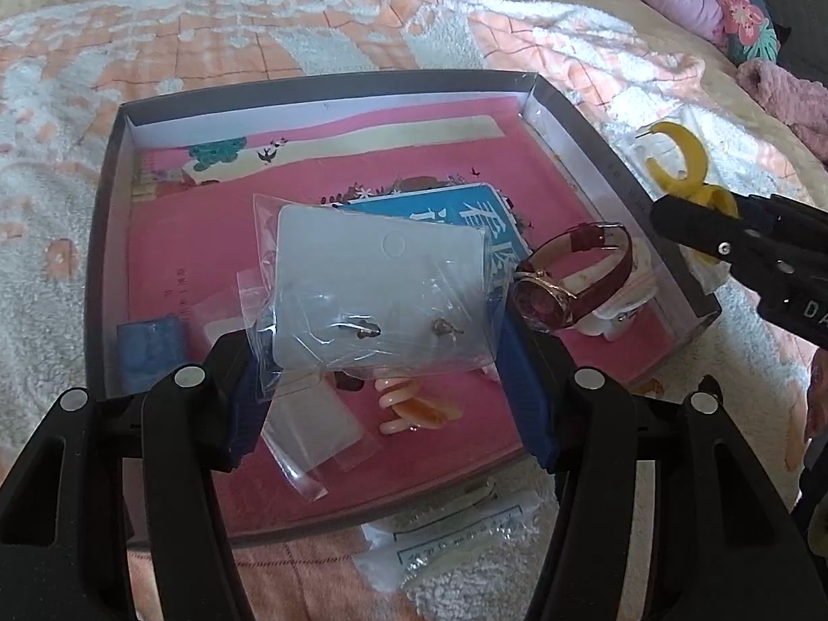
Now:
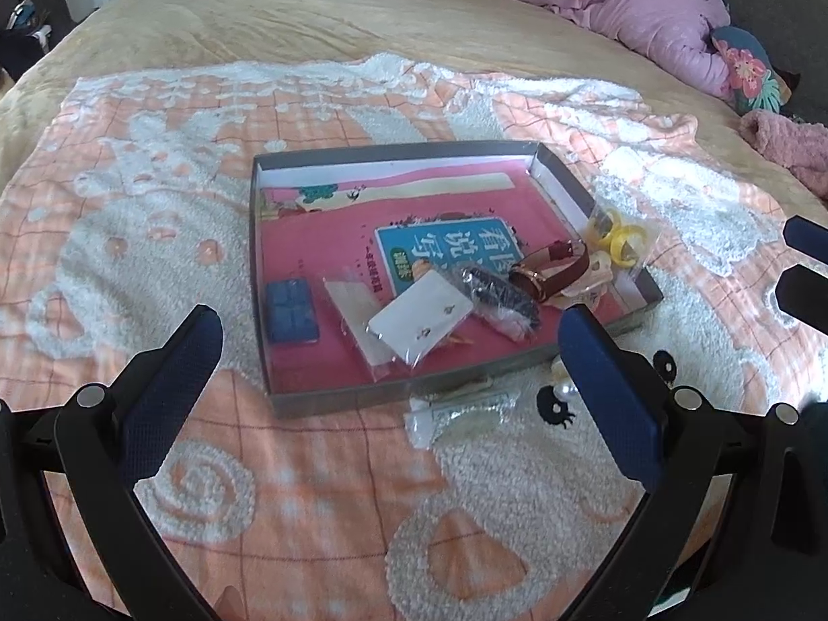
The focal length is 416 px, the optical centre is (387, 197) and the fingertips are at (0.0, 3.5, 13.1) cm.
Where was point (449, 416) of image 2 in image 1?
[426, 555]
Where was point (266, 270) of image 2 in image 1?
[126, 290]
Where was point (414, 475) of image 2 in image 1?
[375, 619]
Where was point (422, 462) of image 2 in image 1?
[386, 602]
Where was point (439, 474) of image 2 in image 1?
[414, 614]
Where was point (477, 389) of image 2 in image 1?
[472, 502]
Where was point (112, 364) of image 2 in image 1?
out of view
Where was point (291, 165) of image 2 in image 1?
[180, 114]
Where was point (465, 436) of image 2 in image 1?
[452, 564]
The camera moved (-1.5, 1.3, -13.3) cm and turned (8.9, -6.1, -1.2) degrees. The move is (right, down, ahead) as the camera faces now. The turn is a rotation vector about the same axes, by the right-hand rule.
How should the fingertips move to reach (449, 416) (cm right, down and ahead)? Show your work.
Match in image 1: (426, 555)
Lens distortion: too large to triangulate
Depth by eye ≈ 21.6 cm
Right of the camera ≈ 3.6 cm
Down from the camera ≈ 12.8 cm
From the fingertips = (right, down, depth) - fingertips = (3.6, 12.8, 21.6) - (0.0, 3.5, 13.1) = (3.6, 9.3, 8.5) cm
Would the fingertips close on that exact spot? no
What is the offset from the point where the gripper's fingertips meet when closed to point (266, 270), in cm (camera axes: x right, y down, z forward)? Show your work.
Match in image 1: (126, 290)
Lens distortion: too large to triangulate
Depth by eye ≈ 30.8 cm
Right of the camera ≈ -9.4 cm
Down from the camera ≈ 5.6 cm
From the fingertips = (right, down, depth) - fingertips = (-9.4, 5.6, 30.8) - (0.0, 3.5, 13.1) = (-9.4, 2.1, 17.7) cm
Would the fingertips close on that exact spot? no
